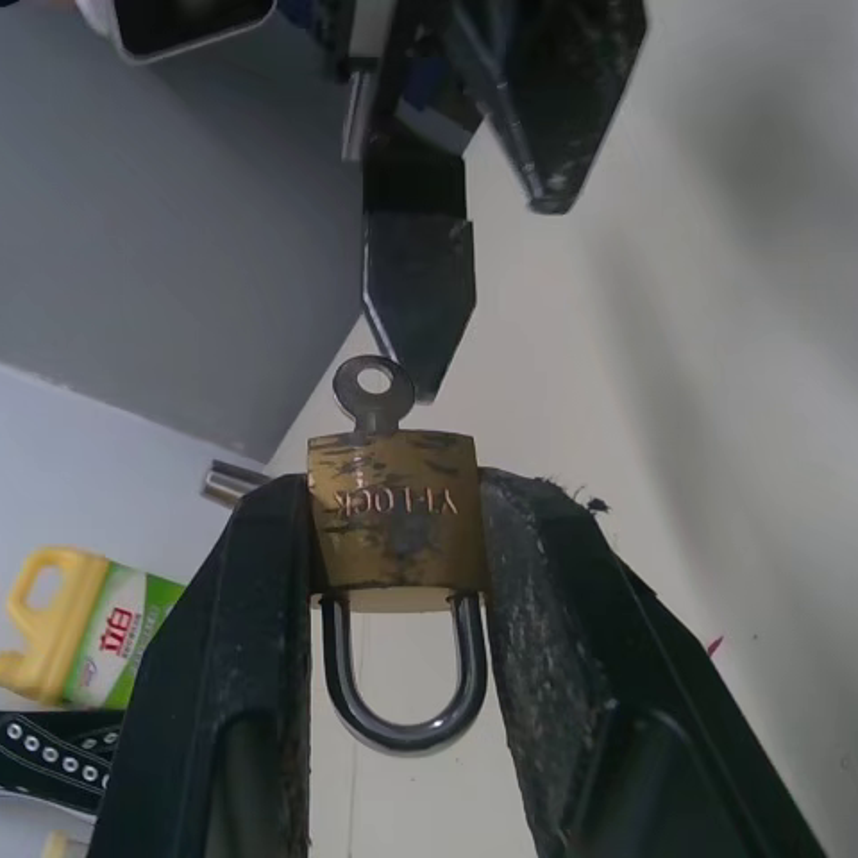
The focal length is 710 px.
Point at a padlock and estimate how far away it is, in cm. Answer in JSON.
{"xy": [395, 492], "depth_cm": 9.6}
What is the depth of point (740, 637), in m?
0.167
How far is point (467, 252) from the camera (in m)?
0.143
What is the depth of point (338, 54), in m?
0.141
